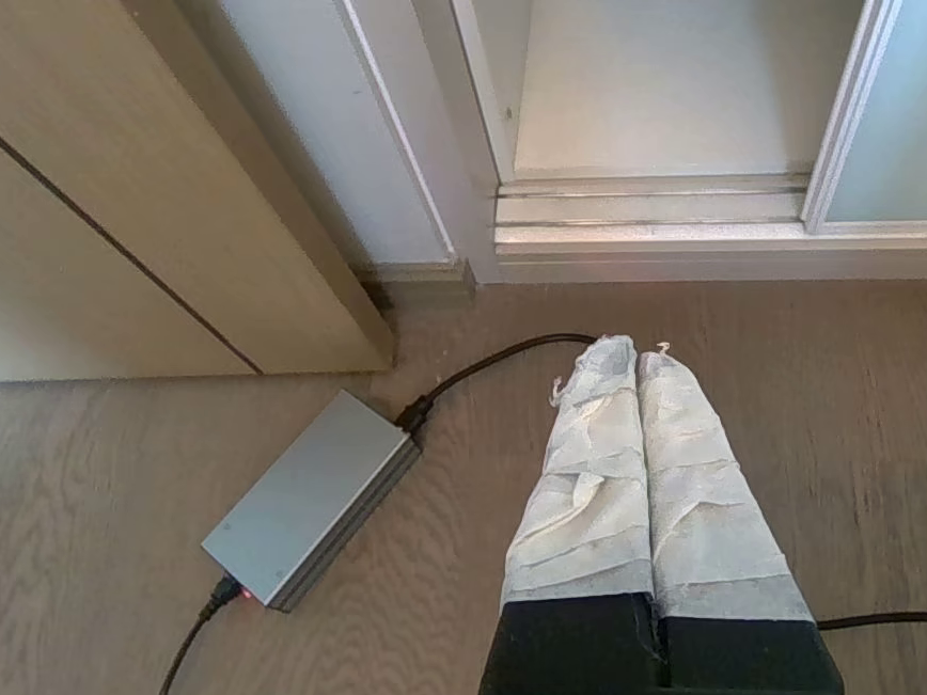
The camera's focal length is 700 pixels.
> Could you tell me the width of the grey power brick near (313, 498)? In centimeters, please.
I'd put it at 10.8 cm.
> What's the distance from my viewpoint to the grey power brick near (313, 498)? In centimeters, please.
Estimated at 69.0 cm.
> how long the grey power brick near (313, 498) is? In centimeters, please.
My estimate is 20.7 cm.
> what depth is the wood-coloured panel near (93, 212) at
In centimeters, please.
I'd estimate 52.9 cm.
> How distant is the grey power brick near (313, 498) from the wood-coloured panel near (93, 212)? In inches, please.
Best guess: 12.2 in.
